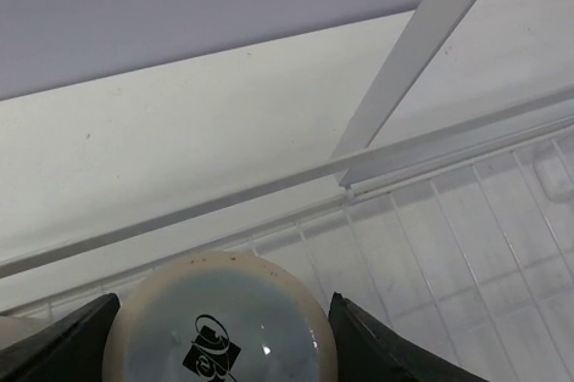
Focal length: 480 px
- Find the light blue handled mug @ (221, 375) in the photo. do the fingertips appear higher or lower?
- higher
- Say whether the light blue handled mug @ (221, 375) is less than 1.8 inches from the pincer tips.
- yes
